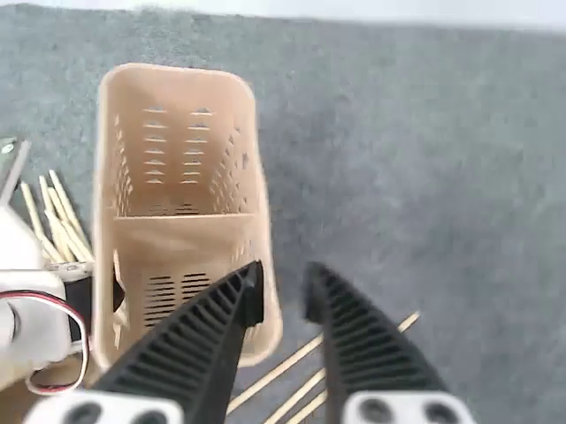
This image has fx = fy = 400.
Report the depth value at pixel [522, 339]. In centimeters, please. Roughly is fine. About 30 centimeters from the camera.
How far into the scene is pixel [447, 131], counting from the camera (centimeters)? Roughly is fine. The camera is 36 centimeters from pixel [447, 131].
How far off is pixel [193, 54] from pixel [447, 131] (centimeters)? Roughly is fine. That's roughly 26 centimeters.
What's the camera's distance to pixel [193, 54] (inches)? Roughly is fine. Its depth is about 16 inches.
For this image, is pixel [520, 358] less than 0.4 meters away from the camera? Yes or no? yes
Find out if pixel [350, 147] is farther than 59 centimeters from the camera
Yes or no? no
